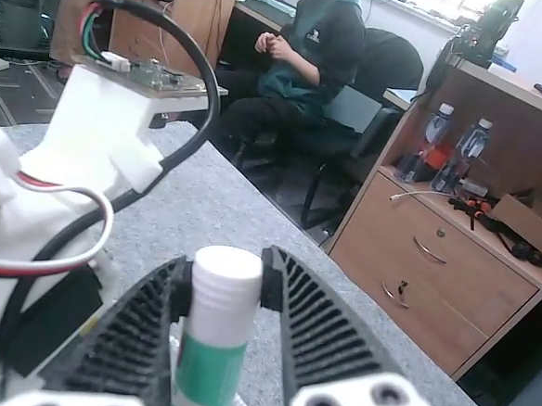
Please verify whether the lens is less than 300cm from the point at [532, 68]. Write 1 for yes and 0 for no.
1
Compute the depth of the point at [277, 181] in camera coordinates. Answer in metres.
Roughly 1.705m from the viewpoint.
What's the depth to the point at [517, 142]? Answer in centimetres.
Close to 98.7cm.
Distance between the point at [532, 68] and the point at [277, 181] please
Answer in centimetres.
Looks like 93.3cm.
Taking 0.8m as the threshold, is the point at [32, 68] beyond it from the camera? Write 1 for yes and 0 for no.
1
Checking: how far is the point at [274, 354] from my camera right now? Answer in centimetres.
Estimated at 41.2cm.
